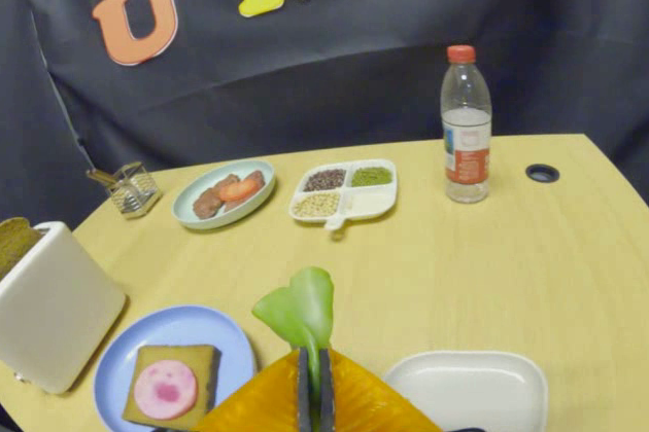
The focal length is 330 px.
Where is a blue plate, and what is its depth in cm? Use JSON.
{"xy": [179, 325], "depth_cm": 33.3}
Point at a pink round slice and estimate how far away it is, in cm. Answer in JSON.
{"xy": [166, 382], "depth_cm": 24.0}
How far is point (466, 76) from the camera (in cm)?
33.0
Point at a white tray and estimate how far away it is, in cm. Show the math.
Location: (363, 200)
Opposite edges: (290, 200), (397, 190)
Apparent span = sqrt((397 - 290)^2 + (200 - 190)^2) = 107 px
True span: about 16.3 cm
Depth = focal length * true span / apparent span = 330 * 16.3 / 107 = 50.3 cm
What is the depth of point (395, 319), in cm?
30.4
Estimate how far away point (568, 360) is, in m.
0.201
